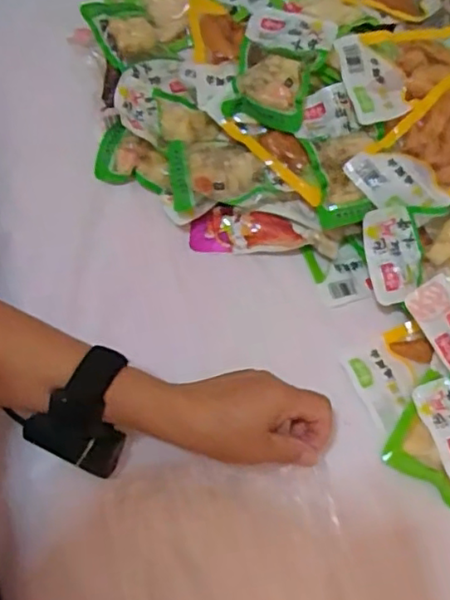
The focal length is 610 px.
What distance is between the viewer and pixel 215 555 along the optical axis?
43.9 centimetres

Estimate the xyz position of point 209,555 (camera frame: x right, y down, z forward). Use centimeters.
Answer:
(-1.1, 18.5, 43.9)

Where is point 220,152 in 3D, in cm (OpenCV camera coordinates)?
(-0.5, -13.1, 55.0)

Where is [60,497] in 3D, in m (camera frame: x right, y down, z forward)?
(-0.125, 0.150, 0.457)

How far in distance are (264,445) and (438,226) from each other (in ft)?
0.805

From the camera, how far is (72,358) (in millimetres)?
400

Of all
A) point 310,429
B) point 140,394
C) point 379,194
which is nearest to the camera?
point 140,394

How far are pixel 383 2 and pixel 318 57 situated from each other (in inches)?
4.56

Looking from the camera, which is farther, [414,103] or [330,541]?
[414,103]

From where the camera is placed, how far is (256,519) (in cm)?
44.7

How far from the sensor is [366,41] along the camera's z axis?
0.554m

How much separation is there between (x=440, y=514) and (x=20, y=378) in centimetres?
33.5

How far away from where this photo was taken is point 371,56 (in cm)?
54.7

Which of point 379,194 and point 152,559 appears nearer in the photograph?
point 152,559

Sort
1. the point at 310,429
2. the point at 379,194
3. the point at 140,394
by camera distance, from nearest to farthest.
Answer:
1. the point at 140,394
2. the point at 310,429
3. the point at 379,194

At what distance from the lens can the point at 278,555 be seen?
442 mm

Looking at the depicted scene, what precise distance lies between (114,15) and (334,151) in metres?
0.265

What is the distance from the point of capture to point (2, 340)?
38.4 centimetres

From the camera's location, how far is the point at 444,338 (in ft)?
1.678

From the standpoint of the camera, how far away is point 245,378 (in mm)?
440

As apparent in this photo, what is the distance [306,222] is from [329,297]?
0.070 m

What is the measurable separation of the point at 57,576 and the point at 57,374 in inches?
6.12

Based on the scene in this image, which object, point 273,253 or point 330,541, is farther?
point 273,253
